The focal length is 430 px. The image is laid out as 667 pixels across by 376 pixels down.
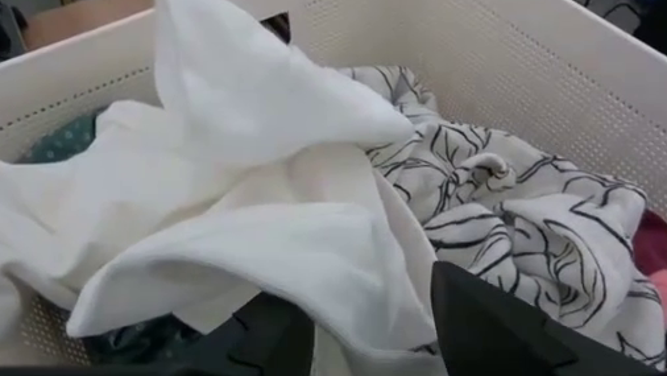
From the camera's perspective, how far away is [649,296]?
14.7 centimetres

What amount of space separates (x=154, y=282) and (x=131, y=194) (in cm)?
5.9

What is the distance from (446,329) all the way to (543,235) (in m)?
0.068

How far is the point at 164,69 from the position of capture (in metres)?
0.145

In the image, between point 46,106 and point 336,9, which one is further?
point 336,9

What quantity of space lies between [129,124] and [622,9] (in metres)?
2.266

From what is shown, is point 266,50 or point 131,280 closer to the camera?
point 131,280

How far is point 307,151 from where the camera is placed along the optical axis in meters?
0.151

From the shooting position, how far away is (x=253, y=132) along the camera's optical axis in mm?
137

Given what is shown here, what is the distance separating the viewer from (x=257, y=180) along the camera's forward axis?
152 millimetres

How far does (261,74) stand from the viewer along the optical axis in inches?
5.28

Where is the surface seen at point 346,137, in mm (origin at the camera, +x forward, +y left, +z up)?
(142, -4, 16)

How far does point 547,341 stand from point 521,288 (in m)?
0.074

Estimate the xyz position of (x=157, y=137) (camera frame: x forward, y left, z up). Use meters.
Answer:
(0.184, 0.075, 0.021)

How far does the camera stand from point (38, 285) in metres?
0.139

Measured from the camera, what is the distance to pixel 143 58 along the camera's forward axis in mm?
231

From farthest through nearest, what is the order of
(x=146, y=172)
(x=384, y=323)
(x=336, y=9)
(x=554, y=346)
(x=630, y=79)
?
(x=336, y=9), (x=630, y=79), (x=146, y=172), (x=384, y=323), (x=554, y=346)

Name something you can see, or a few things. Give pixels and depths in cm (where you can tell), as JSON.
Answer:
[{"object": "white perforated plastic bin", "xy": [646, 112], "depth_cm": 20.6}, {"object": "crumpled plain white fabric garment", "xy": [237, 218]}]
